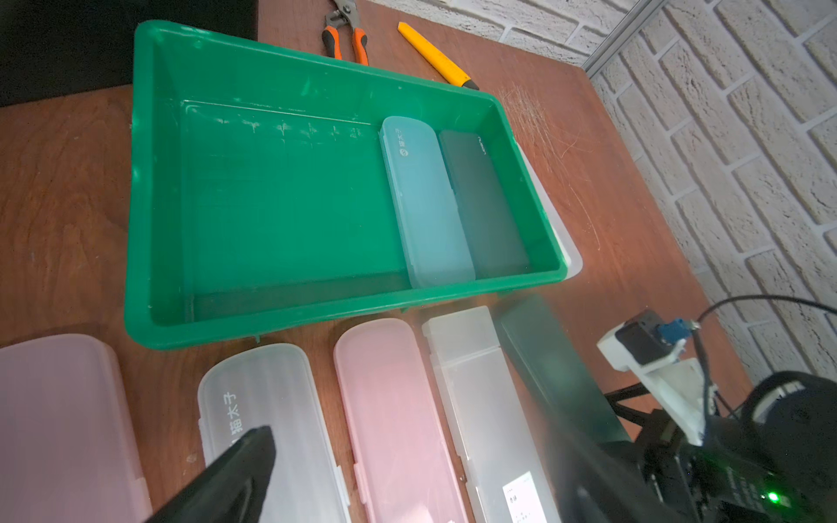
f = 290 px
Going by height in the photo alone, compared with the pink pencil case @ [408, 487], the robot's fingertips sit higher.
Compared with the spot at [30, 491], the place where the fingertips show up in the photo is higher.
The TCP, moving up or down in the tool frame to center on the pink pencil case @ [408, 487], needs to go 0.16 metres down.
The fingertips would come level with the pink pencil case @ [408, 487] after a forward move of 0.07 metres.
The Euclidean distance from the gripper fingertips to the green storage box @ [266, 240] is 0.22 metres.
